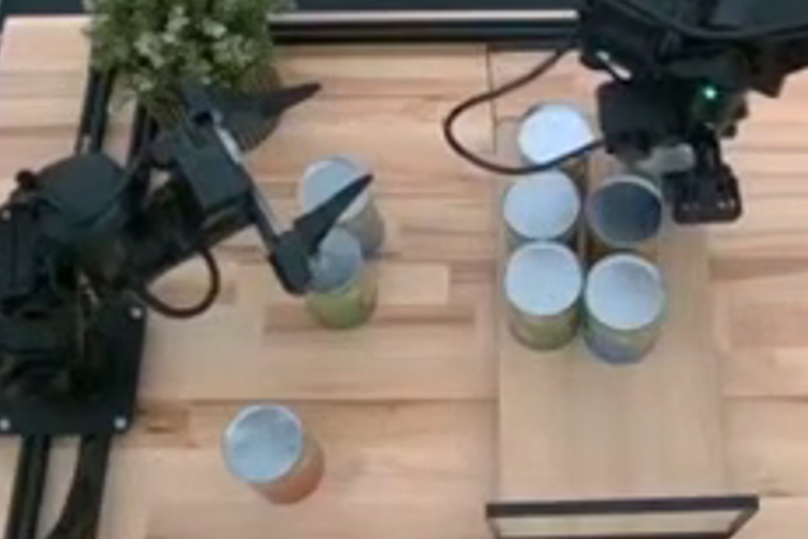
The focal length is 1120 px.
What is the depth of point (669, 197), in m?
0.912
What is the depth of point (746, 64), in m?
0.764
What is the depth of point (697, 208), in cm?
90.1
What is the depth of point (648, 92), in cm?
90.2
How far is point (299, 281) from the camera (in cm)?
80.6
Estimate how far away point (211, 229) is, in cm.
80.4
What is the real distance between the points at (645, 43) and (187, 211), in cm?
35.5
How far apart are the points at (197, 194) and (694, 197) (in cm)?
38.4
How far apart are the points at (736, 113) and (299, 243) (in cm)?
35.1
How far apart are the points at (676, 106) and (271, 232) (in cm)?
32.5
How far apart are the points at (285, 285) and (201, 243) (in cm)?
7.2
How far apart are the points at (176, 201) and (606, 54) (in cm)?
33.4
